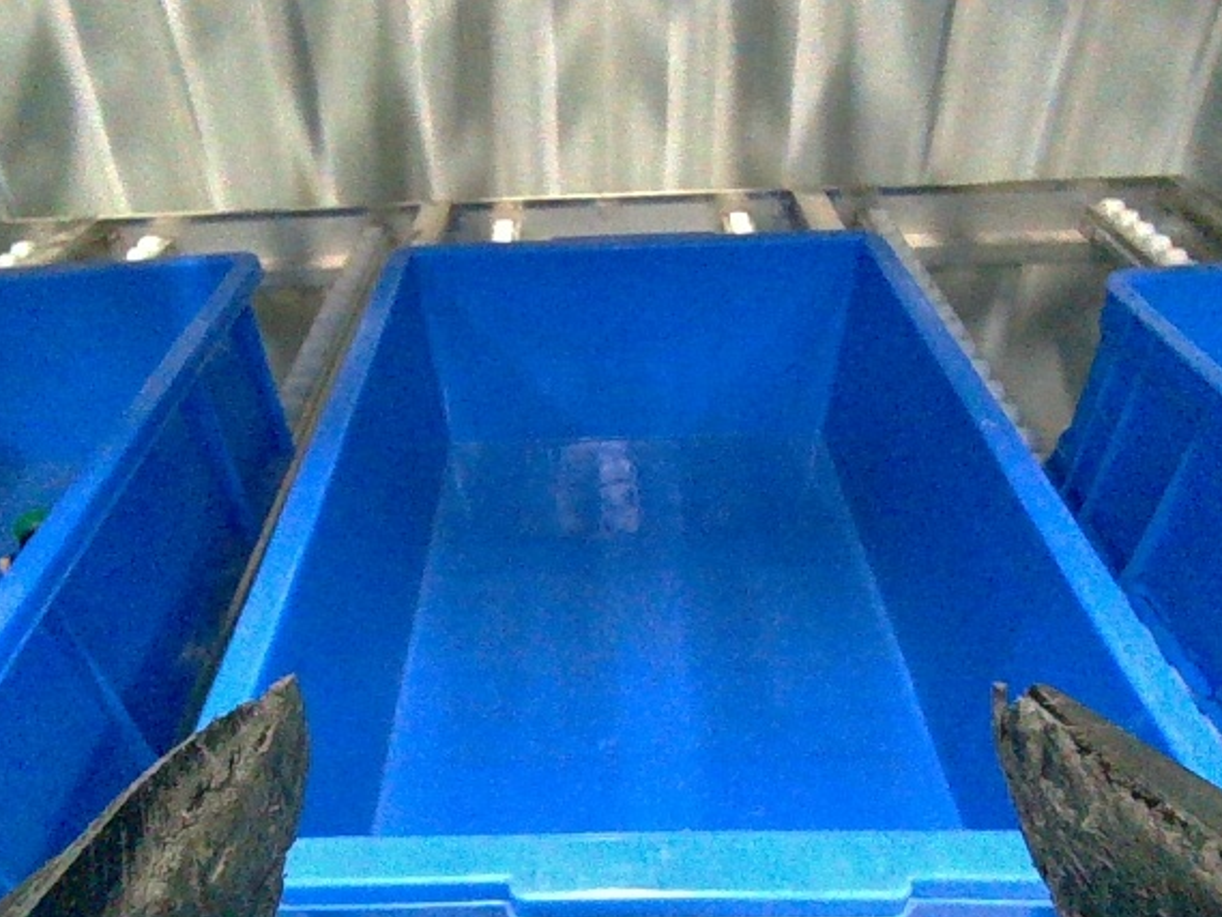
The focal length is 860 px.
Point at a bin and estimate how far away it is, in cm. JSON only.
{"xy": [668, 550], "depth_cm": 62.4}
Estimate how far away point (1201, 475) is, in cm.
46.6
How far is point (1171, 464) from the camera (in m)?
0.48
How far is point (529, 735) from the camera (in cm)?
50.3
